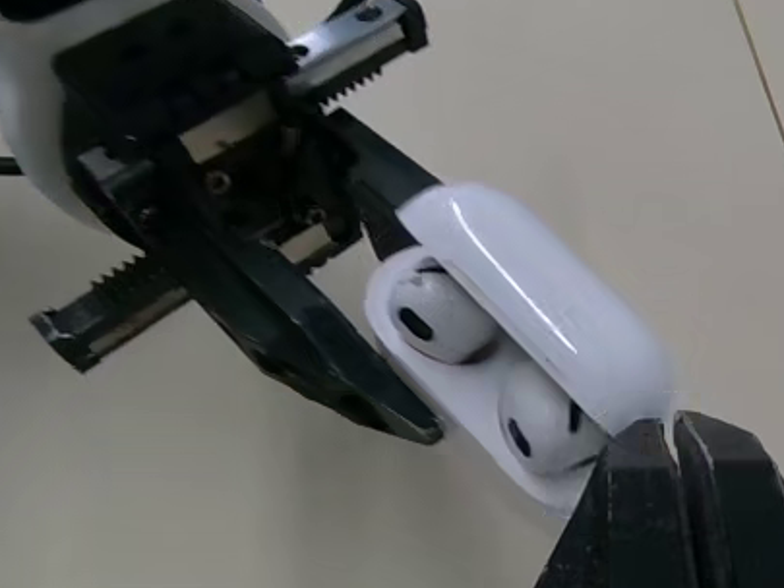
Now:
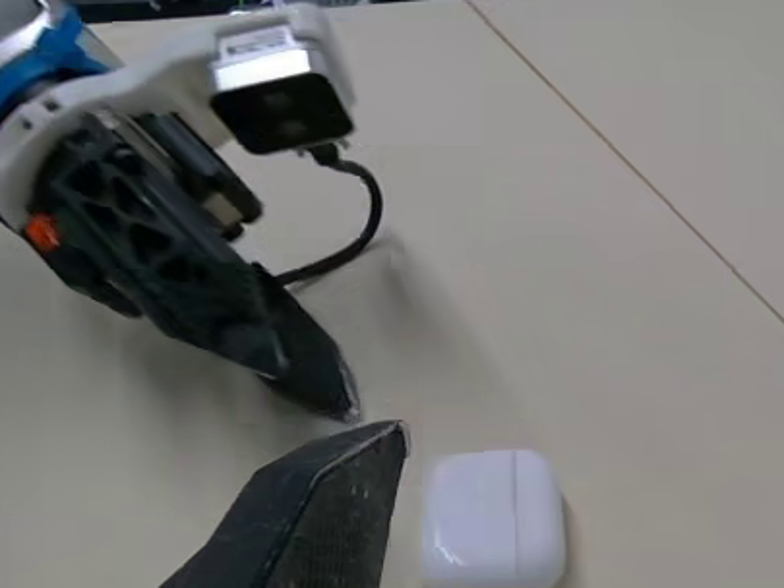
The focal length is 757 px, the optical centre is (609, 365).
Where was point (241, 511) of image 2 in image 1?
on the gripper
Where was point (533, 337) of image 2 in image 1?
hidden
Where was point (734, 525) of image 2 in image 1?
out of view
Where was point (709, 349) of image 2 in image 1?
out of view
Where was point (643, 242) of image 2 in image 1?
[766, 256]
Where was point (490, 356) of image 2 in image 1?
hidden
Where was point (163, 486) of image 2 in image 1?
[181, 475]
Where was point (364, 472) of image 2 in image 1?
on the gripper
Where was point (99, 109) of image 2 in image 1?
moved
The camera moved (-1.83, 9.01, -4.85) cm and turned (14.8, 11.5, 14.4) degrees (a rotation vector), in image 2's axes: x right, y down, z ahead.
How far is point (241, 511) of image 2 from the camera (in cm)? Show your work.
Same point in image 1: it moves with the camera, so can't triangulate
Depth by eye ~ 7.2 cm
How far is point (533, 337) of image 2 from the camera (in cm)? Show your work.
Same point in image 1: hidden, so can't triangulate
Depth by eye ~ 30.7 cm
